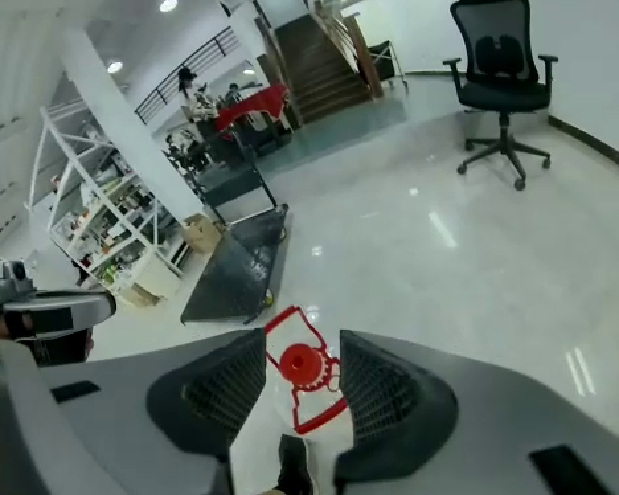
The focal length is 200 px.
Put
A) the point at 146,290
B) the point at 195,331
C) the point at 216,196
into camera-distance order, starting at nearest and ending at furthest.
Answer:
the point at 195,331, the point at 216,196, the point at 146,290

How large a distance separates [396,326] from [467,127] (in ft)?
5.253

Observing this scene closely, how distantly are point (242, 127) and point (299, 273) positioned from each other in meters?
2.531

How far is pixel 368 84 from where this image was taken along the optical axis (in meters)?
2.453

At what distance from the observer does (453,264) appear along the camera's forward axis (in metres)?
0.793

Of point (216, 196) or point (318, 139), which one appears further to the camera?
point (318, 139)

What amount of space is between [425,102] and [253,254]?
214.7cm

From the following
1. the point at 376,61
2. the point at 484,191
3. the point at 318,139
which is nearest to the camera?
the point at 484,191

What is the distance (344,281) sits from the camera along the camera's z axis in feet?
3.285

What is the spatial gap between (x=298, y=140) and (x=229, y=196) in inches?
58.55

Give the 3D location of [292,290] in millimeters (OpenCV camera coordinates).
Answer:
(-92, 241, 1104)

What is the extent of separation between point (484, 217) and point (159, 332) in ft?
7.709

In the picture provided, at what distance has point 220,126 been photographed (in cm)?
207.8

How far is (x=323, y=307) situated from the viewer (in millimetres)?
954

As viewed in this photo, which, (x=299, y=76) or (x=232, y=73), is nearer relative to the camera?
(x=299, y=76)

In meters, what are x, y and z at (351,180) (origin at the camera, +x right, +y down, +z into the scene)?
(0.358, -0.567, 1.632)

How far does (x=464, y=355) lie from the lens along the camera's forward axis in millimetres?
553

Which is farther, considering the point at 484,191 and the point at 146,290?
the point at 146,290

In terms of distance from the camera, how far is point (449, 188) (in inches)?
42.96

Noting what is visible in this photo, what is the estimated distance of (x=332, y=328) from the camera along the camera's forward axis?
2.818 feet

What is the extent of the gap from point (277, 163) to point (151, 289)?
1.732m

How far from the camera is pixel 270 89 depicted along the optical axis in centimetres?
189.7

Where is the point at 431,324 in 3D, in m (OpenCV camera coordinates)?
(0.467, 0.299, 0.681)
